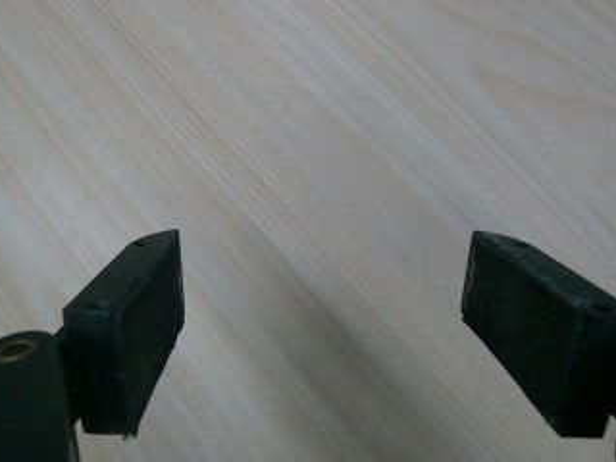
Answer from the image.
what depth is the spot at 426,210 at
(A) 15.2 centimetres
(B) 36.6 centimetres
(C) 23.6 centimetres
(D) 9.8 centimetres
=> A
dist the spot at 609,407 to the spot at 426,210?
(A) 2.6 centimetres
(B) 8.8 centimetres
(C) 4.8 centimetres
=> B
Is the distance from the camera to the spot at 609,407 smaller than the distance from the camera to the spot at 170,205?
(A) No
(B) Yes
=> B
Check: the spot at 172,45 nearer than 40 centimetres to camera?
(A) Yes
(B) No
=> A
Please compute the straight-line distance between the spot at 172,45 and the spot at 430,293.
(A) 27.3 centimetres
(B) 13.9 centimetres
=> B
